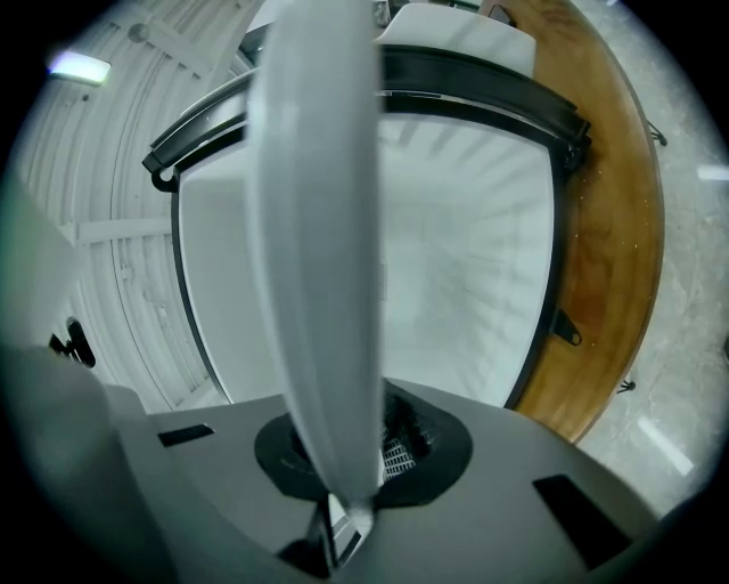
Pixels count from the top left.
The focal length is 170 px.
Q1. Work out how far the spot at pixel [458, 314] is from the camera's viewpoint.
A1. 31.6 centimetres

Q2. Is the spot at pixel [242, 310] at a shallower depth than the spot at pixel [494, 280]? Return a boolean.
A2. false

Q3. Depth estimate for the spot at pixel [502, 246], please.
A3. 18.5 centimetres

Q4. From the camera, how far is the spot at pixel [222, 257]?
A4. 21.1 centimetres

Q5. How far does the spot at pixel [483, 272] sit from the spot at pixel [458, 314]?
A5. 11.2 centimetres

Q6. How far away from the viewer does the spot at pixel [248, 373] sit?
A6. 25.4 centimetres

